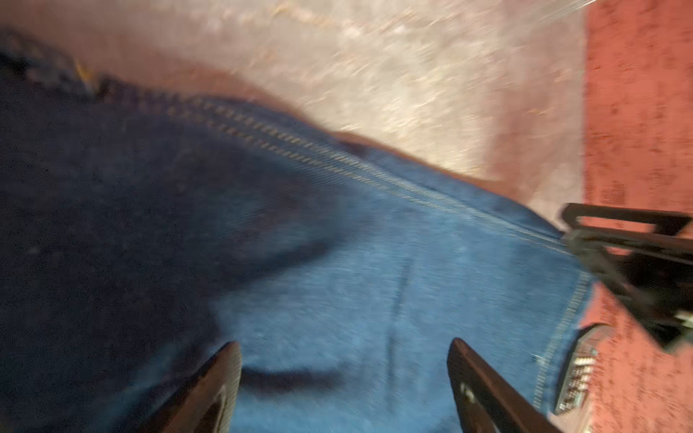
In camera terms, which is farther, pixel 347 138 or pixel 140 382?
pixel 347 138

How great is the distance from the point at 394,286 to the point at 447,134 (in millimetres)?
131

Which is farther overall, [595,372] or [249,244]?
[595,372]

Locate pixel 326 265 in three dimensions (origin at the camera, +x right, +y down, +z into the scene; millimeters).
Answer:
(-10, 26, 133)

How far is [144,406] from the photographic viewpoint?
0.09 m

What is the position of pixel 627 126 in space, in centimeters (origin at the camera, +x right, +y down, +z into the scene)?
(48.8, -14.2, 41.8)

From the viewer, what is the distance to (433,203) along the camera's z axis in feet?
0.56

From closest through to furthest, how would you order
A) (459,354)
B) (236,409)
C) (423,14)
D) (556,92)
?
(459,354)
(236,409)
(423,14)
(556,92)

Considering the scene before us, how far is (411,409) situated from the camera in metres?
0.16

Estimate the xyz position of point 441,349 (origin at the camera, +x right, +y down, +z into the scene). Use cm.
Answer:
(7.0, 9.0, 17.5)

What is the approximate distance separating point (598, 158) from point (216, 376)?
654mm

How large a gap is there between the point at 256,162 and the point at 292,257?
0.153 feet

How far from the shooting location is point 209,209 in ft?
0.33

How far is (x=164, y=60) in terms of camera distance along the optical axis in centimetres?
9.9

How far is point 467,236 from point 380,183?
0.315 feet

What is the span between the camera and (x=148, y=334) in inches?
3.64

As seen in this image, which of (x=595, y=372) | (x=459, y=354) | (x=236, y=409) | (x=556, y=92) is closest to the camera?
(x=459, y=354)

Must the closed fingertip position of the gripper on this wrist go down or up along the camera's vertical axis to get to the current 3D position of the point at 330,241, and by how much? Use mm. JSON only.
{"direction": "up", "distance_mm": 37}

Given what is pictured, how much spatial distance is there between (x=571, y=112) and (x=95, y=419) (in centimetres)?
57.7

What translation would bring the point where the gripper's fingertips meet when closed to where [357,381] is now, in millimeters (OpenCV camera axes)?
(9, 38, 44)

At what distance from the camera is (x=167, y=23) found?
9.9 centimetres

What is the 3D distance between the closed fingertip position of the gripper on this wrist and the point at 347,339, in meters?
0.04

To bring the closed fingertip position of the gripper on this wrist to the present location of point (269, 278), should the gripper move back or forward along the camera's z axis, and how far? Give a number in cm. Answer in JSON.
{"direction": "forward", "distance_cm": 2.4}

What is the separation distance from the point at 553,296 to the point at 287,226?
0.848 feet

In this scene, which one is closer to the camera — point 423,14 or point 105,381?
point 105,381

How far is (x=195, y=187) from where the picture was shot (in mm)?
98

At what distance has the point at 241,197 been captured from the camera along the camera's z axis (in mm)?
109
